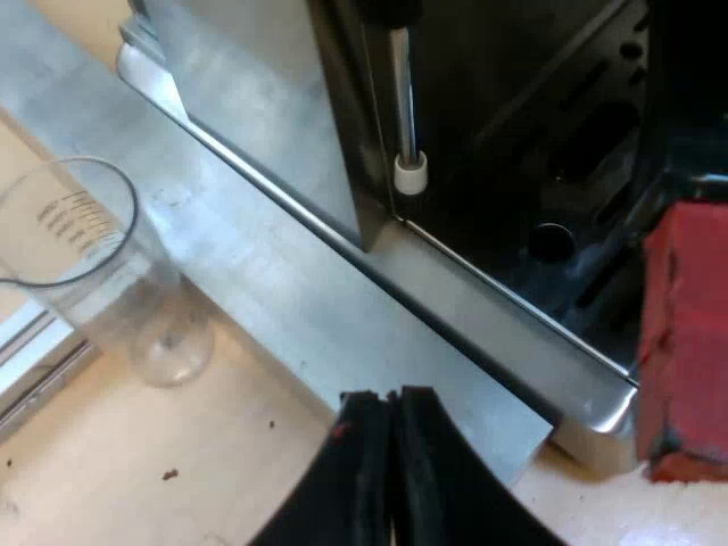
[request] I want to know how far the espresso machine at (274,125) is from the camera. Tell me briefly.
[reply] The distance from the camera to the espresso machine at (274,125) is 26.7 cm.
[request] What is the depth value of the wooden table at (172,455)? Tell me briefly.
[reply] Along the camera's viewing axis, the wooden table at (172,455) is 31.1 cm out.
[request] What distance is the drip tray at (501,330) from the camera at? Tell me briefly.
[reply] The drip tray at (501,330) lies at roughly 26.9 cm from the camera.
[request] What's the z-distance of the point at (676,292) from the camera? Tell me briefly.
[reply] The camera is separated from the point at (676,292) by 11.1 cm.
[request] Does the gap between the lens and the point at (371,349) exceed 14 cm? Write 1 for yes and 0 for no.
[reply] 1
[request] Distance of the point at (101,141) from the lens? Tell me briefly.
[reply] From the viewpoint of this photo, the point at (101,141) is 33.1 cm away.
